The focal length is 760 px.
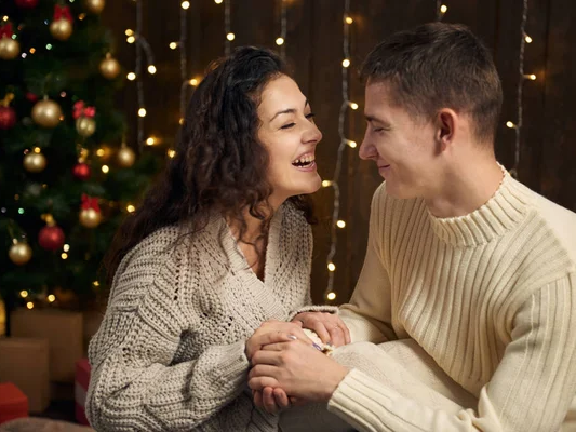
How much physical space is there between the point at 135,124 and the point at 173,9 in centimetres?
52

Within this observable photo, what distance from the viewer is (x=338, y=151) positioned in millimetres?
3165

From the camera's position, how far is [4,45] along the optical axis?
2720mm

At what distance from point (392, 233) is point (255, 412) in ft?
1.71

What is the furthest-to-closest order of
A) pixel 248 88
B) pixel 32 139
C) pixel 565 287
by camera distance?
pixel 32 139, pixel 248 88, pixel 565 287

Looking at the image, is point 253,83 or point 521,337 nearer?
point 521,337

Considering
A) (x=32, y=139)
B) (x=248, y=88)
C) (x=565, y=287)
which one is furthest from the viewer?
(x=32, y=139)

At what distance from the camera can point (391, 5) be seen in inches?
119

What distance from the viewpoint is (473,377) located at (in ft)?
5.23

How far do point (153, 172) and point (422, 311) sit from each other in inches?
65.5

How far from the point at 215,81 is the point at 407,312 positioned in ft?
2.25

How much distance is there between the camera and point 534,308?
4.55 feet

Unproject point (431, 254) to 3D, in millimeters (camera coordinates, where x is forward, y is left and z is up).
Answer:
(1649, -312, -83)

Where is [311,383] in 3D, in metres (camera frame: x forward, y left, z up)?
(1.45, -0.05, -0.32)

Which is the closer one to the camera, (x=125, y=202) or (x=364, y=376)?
(x=364, y=376)

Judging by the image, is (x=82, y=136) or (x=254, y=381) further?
(x=82, y=136)

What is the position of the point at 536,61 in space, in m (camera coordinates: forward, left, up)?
(2.92, -0.96, 0.60)

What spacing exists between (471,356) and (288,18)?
193 cm

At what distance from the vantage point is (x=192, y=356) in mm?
1723

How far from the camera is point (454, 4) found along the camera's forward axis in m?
2.94

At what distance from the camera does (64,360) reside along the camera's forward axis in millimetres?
3200

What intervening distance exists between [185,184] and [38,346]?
159 cm

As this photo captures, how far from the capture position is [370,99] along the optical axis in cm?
157
